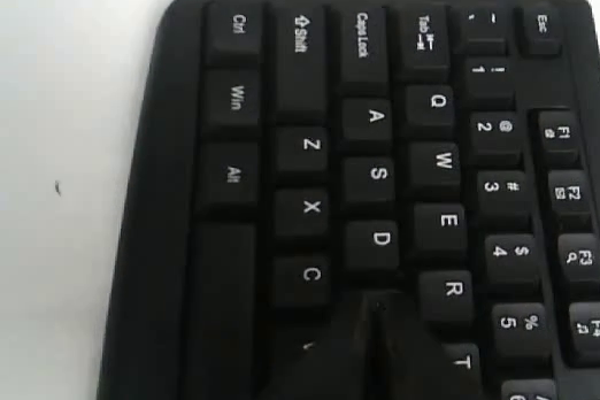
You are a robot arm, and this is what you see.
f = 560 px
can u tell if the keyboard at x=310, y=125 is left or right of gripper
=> left
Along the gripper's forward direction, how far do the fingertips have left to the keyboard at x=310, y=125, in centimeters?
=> ~6.1cm
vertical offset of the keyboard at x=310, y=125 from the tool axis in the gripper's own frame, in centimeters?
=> 3.8cm up
